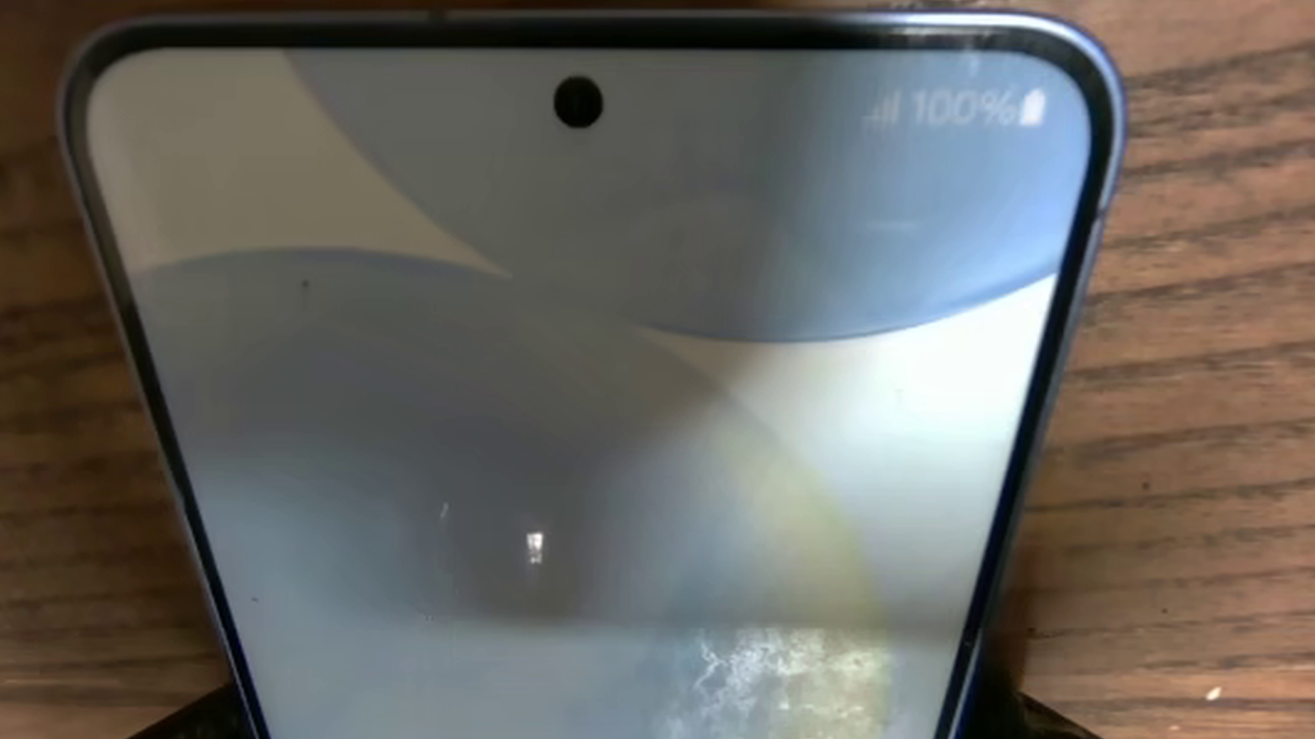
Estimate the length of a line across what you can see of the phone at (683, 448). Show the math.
Physical size ≈ 7.9 cm
Edge pixels: (163, 448), (1035, 448)
Size in pixels = 1035 - 163 = 872 px
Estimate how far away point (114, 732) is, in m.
0.099
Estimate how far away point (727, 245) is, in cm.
6.2
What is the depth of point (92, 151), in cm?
6.1
